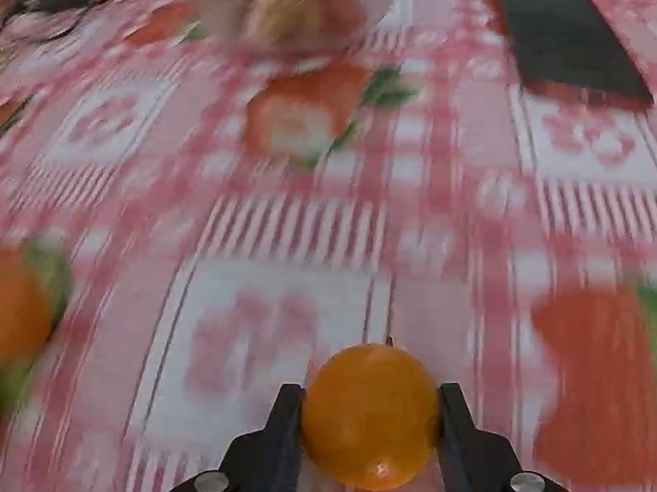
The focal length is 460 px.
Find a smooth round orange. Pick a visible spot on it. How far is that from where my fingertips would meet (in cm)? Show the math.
Where the fingertips would meet: pixel (374, 405), depth ≈ 12.9 cm
Smooth round orange: pixel (371, 403), depth ≈ 9.6 cm
Forward = object depth - fingertip depth = 9.6 - 12.9 = -3.3 cm
Right of the fingertips ≈ -0.1 cm
Down from the fingertips ≈ -1.0 cm
Total distance = √(forward² + right² + down²) = √((-3.3)² + (-0.1)² + (-1.0)²) = 3.4 cm
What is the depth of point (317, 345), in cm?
13.8
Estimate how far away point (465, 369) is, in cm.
13.3
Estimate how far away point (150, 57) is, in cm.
24.4
